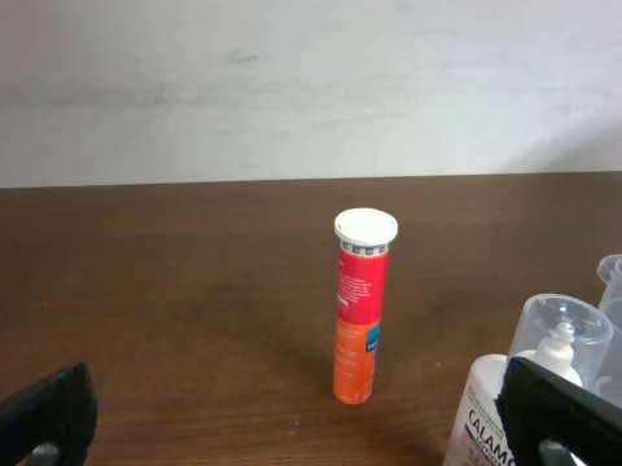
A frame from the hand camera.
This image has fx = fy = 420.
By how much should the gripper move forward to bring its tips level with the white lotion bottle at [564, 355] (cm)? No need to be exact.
6 centimetres in the pointing direction.
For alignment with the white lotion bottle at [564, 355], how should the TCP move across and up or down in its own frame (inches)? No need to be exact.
Go 4 inches to the right and 2 inches down.
